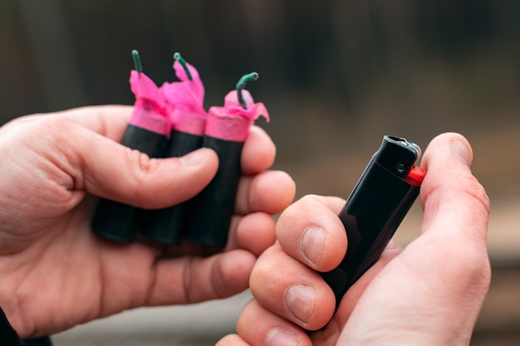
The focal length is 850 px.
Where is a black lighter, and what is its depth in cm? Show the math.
Pixel: (377, 209)
Endpoints: (336, 305), (407, 141)
Size in the image = √((407 - 336)² + (305 - 141)²) = 179 px
True size ≈ 6.5 cm
Depth = focal length · true size / size in the image = 850 · 6.5 / 179 = 30.9 cm
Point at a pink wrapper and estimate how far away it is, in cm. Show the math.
Pixel: (186, 101)
Endpoints: (179, 62), (191, 134)
Size in the image = √((191 - 179)² + (134 - 62)²) = 73 px
True size ≈ 3.2 cm
Depth = focal length · true size / size in the image = 850 · 3.2 / 73 = 37.3 cm
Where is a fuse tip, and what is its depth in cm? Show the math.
Pixel: (243, 85)
Endpoints: (239, 102), (251, 72)
Size in the image = √((251 - 239)² + (102 - 72)²) = 32 px
True size ≈ 1.4 cm
Depth = focal length · true size / size in the image = 850 · 1.4 / 32 = 37.2 cm
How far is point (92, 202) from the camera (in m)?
0.389
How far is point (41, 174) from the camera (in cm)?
35.5
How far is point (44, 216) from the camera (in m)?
0.362
